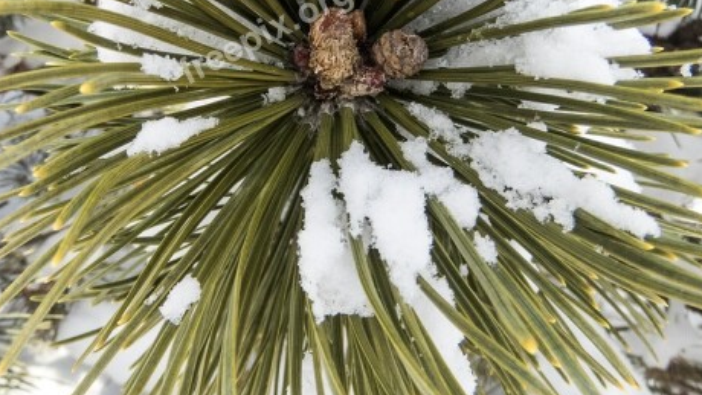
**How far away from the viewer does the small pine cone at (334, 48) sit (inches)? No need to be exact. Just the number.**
5

